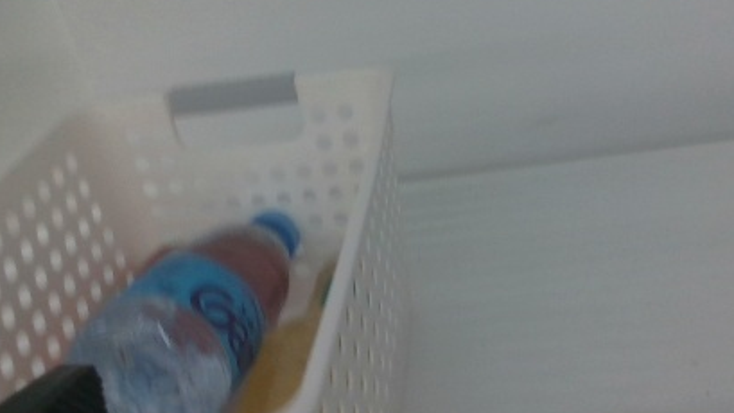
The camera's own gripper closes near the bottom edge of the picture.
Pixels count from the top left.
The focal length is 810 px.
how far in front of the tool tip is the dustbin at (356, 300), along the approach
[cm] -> 14.0 cm
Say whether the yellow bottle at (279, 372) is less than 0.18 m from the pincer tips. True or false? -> false
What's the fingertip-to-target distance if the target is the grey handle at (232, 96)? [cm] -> 34.6 cm
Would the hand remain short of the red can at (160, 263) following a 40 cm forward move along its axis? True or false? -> false
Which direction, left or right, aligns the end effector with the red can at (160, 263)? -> left
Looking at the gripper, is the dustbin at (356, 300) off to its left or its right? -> left
